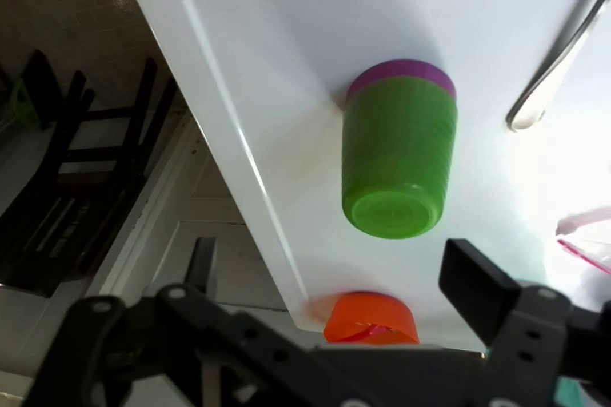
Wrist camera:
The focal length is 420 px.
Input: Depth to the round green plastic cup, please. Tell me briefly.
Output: Somewhere near 23.4cm.
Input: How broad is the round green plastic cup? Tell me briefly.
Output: Approximately 6.5cm.
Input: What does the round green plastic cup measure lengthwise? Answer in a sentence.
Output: I'd say 11.6cm.
